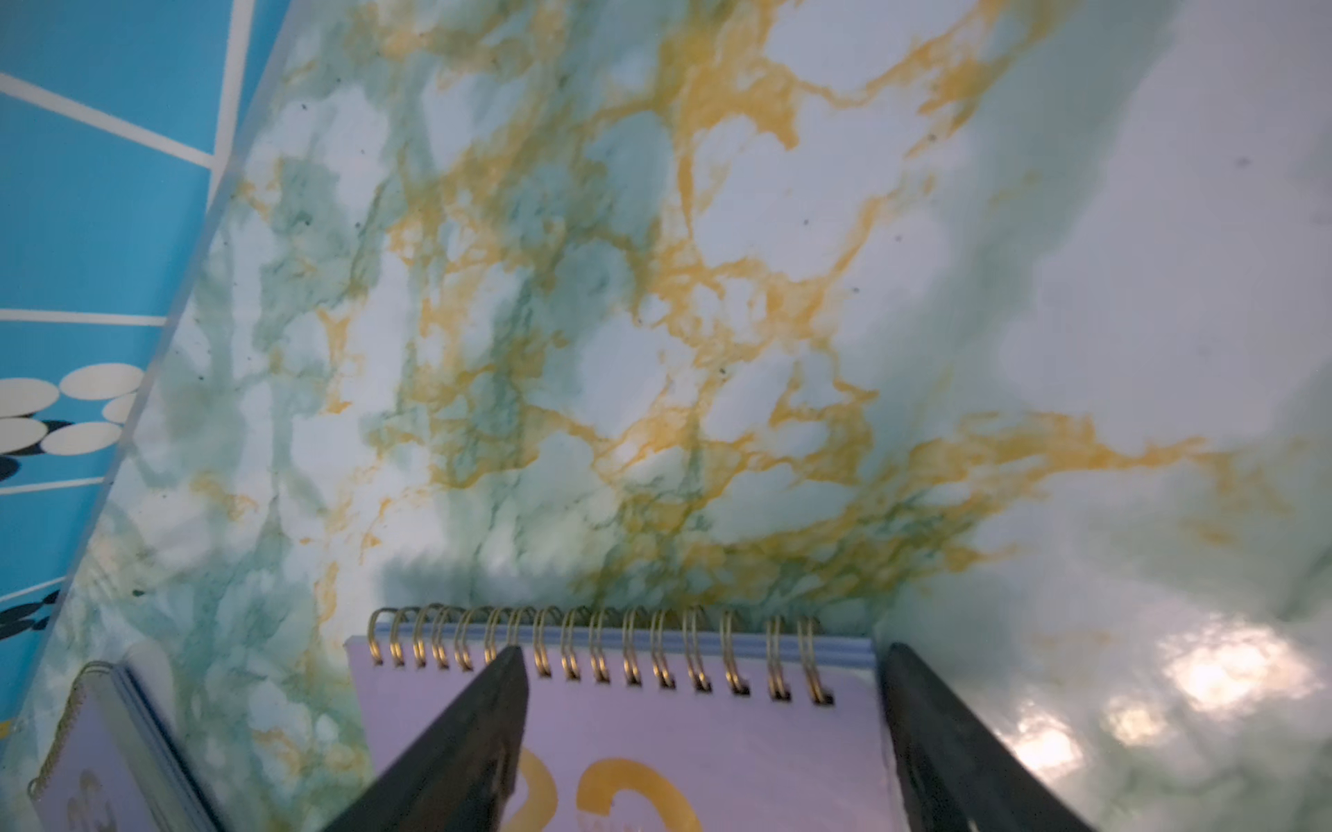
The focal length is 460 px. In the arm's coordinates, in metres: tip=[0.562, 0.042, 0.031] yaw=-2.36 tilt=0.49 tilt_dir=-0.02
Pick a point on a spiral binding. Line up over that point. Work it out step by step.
Spiral binding: at (598, 647)
Going straight down, the gripper lands at: (703, 656)
Offset right in the picture ≈ -0.026 m
Offset up in the picture ≈ -0.004 m
Picture right, in the arm's axes = (cos(yaw), sin(yaw)) = (cos(-2.36), sin(-2.36)) = (-0.710, -0.704)
Picture up, in the arm's axes = (-sin(yaw), cos(yaw)) = (0.704, -0.710)
Move = offset right × picture right + offset up × picture up = -0.026 × (-0.710, -0.704) + (-0.004) × (0.704, -0.710) = (0.016, 0.021) m
Target = tip + move = (0.562, 0.042) + (0.016, 0.021) = (0.578, 0.063) m
Distance to move = √(0.016² + 0.021²) = 0.026 m
Lined up before the move (within 0.02 m)? 0.026 ≥ 0.02, so no
